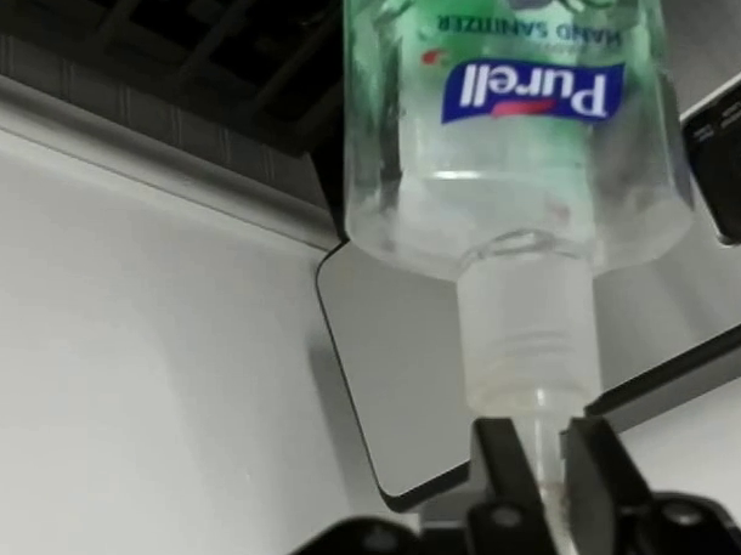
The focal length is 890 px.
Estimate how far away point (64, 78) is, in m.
0.596
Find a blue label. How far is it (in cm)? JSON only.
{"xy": [501, 89], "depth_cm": 16.3}
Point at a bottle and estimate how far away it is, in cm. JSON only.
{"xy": [516, 162], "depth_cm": 16.2}
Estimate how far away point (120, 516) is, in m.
0.504
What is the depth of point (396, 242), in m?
0.176
